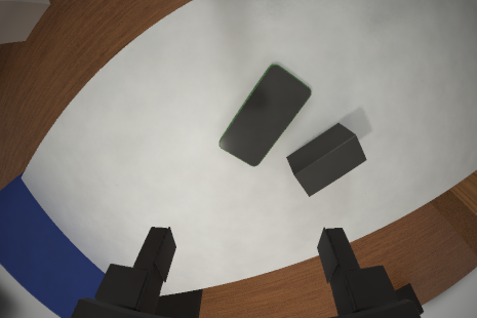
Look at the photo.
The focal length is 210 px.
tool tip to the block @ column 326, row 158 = 201 mm
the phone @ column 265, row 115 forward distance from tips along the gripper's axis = 221 mm
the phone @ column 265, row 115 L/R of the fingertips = right
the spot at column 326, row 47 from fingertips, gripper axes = right 113 mm, up 120 mm, forward 232 mm
